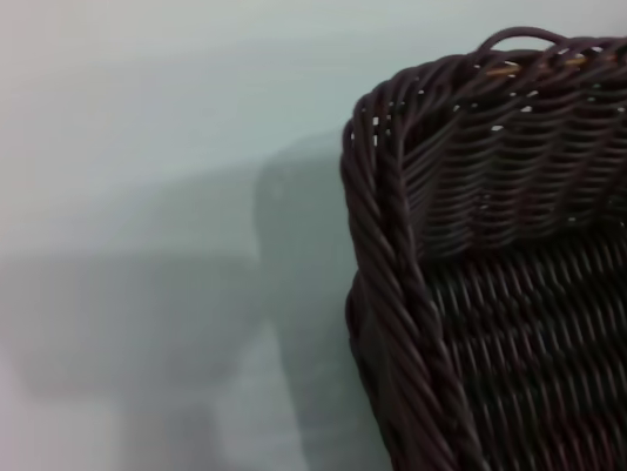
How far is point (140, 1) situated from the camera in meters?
0.335

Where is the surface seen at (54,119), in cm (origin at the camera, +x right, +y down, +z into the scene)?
(-10.8, -4.9, 30.0)

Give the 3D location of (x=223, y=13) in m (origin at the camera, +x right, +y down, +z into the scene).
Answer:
(-0.043, -0.105, 0.341)

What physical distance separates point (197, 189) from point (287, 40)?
3.64 inches

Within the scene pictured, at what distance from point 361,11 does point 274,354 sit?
7.16 inches

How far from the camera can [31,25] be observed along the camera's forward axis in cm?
31.8

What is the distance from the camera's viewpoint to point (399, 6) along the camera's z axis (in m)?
0.366

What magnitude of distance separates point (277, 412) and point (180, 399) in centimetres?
3.7

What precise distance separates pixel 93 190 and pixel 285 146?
0.084 meters

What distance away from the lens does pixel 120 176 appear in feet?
0.967

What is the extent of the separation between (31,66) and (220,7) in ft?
0.299

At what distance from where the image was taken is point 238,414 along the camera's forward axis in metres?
0.267

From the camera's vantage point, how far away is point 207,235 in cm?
29.1

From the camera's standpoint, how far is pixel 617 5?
0.397 metres

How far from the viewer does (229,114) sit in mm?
318

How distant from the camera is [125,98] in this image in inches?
12.25

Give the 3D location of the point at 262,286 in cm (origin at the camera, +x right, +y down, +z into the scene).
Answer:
(-2.1, 2.0, 28.6)
